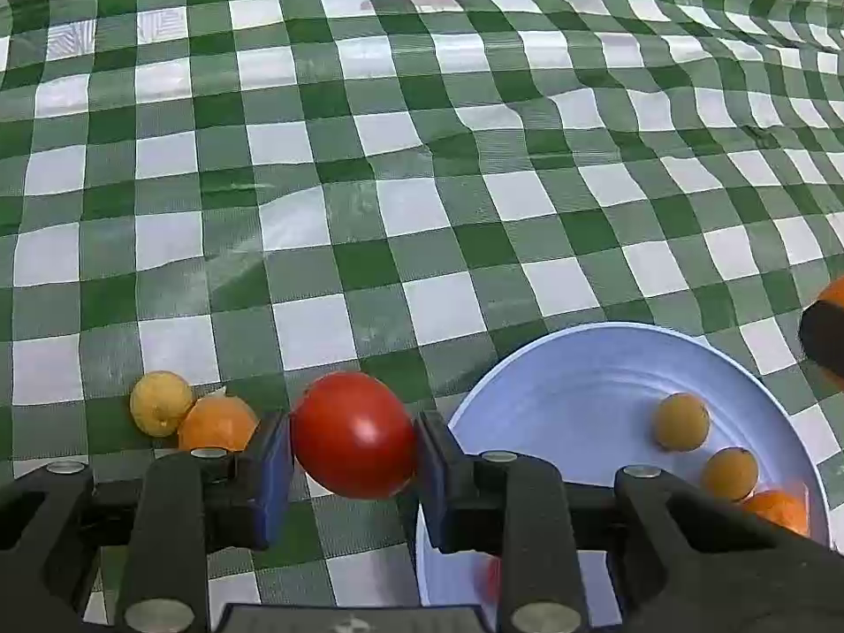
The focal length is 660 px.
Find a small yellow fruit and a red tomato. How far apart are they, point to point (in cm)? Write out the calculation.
Small yellow fruit: pixel (161, 396), depth ≈ 25.0 cm
Red tomato: pixel (353, 436), depth ≈ 13.7 cm
Difference in the image plane ≈ 7.9 cm
Depth difference = 25.0 - 13.7 = 11.3 cm
Distance = √(difference in the image plane² + depth difference²) = √(7.9² + 11.3²) = 13.8 cm
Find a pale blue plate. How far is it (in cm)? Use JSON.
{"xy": [574, 400], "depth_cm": 27.5}
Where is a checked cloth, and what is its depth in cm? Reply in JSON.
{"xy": [249, 37], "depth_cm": 38.5}
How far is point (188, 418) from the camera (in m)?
0.242
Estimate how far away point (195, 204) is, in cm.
31.6
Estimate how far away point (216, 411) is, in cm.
24.2
